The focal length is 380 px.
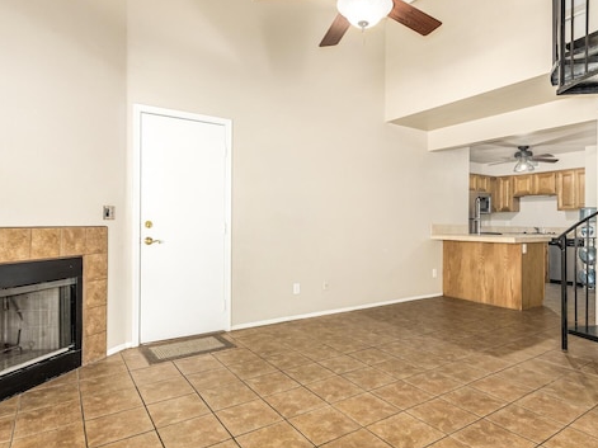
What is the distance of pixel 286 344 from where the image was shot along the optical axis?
3466mm

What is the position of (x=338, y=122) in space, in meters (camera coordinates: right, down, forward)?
(0.50, -1.25, 4.62)

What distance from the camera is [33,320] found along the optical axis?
2820 mm

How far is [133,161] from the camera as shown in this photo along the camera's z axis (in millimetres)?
3384

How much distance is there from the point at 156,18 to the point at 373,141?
281 centimetres

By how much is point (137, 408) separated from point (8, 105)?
208cm

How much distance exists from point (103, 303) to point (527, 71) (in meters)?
4.32

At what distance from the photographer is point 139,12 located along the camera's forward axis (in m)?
3.37

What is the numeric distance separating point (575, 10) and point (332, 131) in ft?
8.79

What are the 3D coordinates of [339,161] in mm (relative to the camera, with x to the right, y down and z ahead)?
(512, -769, 4636)

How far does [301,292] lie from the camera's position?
435cm

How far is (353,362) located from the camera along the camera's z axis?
2.99 meters

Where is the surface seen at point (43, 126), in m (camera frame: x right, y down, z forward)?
(-1.77, -0.69, 2.75)

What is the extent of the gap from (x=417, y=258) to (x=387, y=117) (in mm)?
2019

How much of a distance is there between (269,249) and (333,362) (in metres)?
1.51

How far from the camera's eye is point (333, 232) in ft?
15.0

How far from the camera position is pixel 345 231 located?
185 inches

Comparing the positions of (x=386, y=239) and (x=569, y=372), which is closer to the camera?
(x=569, y=372)

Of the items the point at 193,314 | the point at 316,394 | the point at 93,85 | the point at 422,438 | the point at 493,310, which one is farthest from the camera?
the point at 493,310

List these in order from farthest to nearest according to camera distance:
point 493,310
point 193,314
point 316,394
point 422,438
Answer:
1. point 493,310
2. point 193,314
3. point 316,394
4. point 422,438

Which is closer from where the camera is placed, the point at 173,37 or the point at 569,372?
the point at 569,372

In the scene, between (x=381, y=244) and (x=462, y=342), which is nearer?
(x=462, y=342)

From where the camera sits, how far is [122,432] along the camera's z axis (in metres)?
2.06
